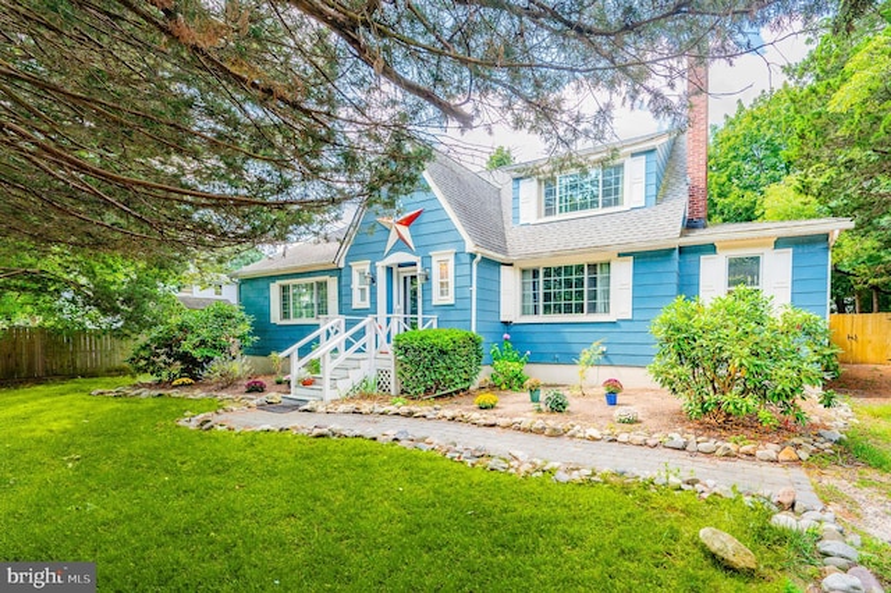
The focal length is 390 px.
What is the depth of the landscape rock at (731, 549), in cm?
238.2
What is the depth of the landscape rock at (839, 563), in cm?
236.9
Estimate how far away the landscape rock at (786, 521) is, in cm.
277.8
